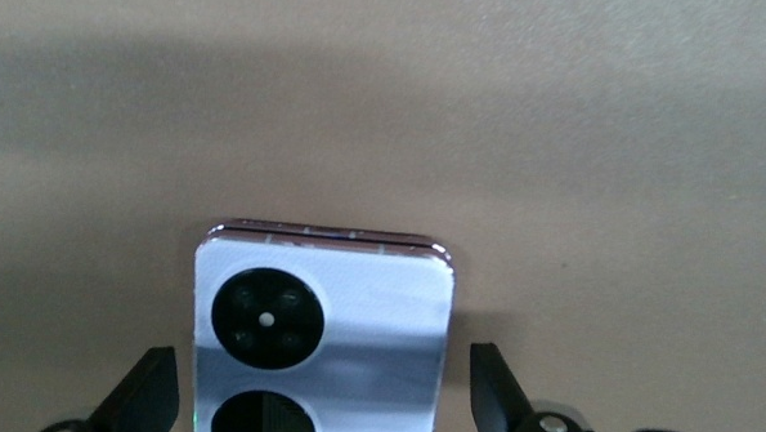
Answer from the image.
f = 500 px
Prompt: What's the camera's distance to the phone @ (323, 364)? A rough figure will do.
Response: 14 centimeters.

